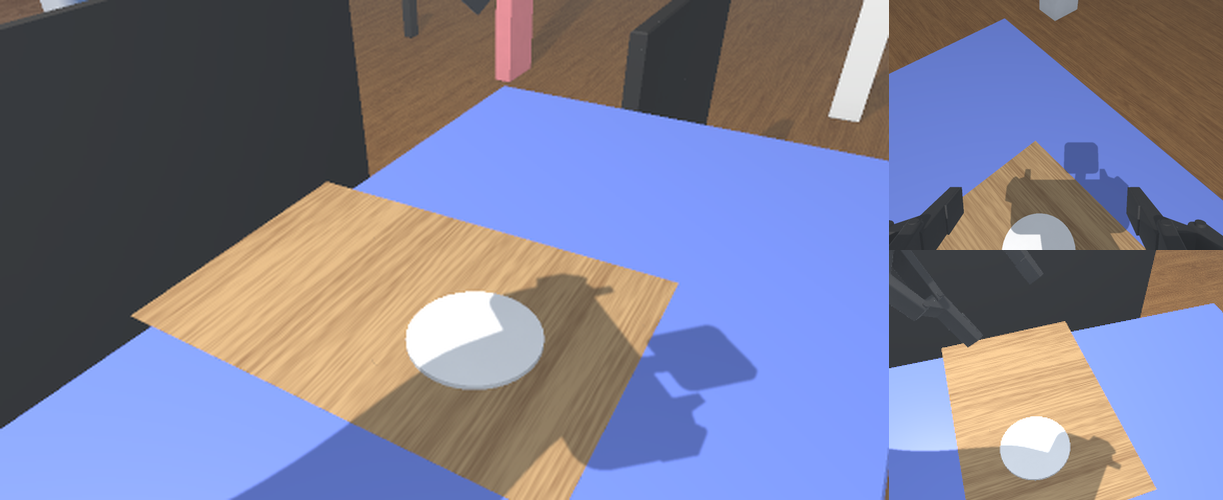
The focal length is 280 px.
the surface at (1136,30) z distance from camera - 1896 mm
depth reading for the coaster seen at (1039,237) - 400 mm
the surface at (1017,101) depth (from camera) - 539 mm
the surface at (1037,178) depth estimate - 453 mm
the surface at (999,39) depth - 635 mm
